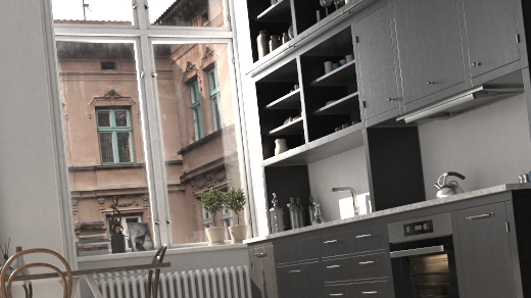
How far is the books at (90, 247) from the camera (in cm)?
747.6
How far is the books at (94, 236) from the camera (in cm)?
750.2
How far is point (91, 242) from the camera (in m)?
7.482
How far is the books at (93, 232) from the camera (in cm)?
749.5
